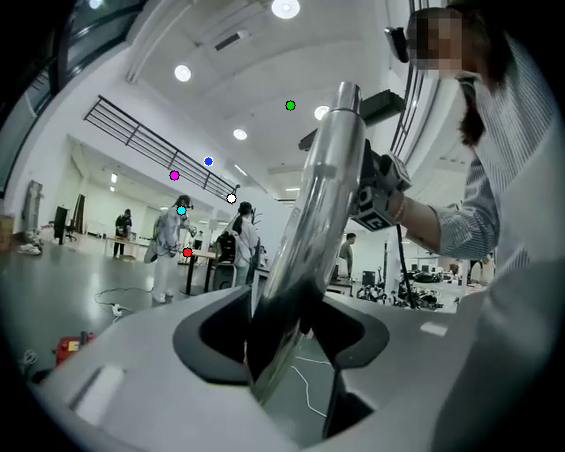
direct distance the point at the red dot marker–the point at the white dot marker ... 4.66 m.
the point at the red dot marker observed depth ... 1.87 m.
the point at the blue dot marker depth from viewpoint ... 4.91 m.
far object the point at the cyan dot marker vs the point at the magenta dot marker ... The point at the magenta dot marker.
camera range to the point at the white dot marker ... 6.12 m.
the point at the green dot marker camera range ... 3.77 m.
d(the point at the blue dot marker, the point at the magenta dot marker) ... 1.79 m.
